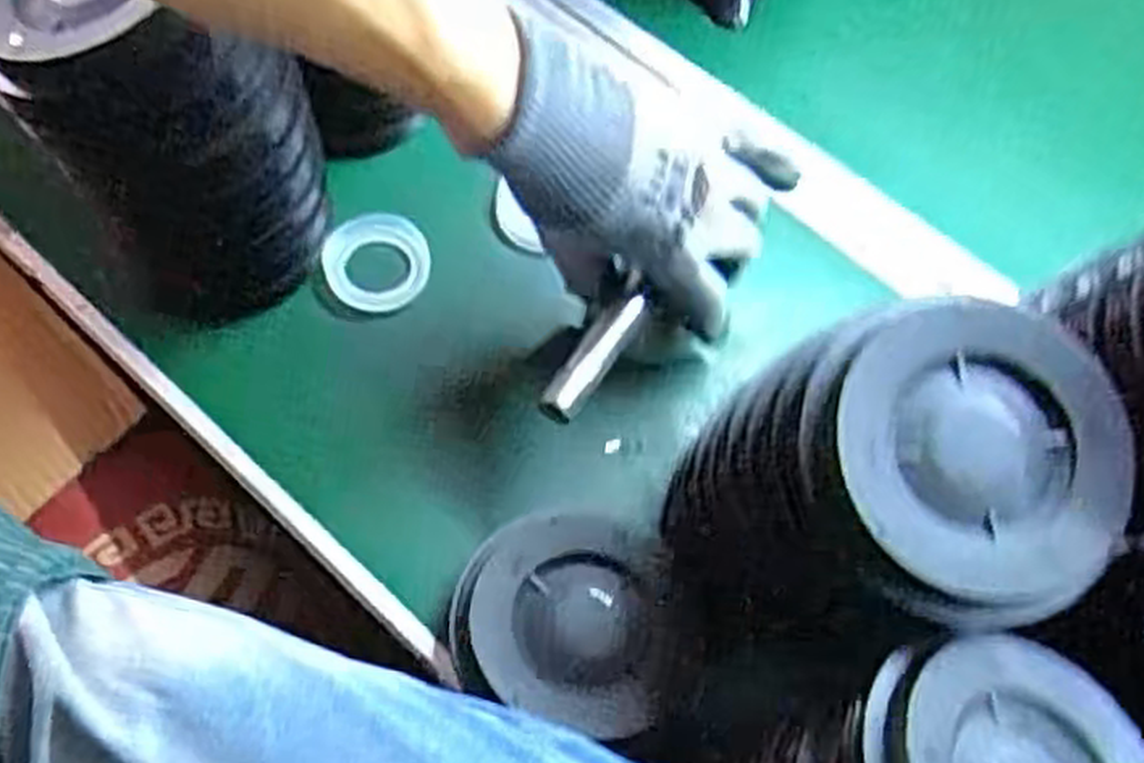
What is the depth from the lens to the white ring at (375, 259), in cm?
57.7
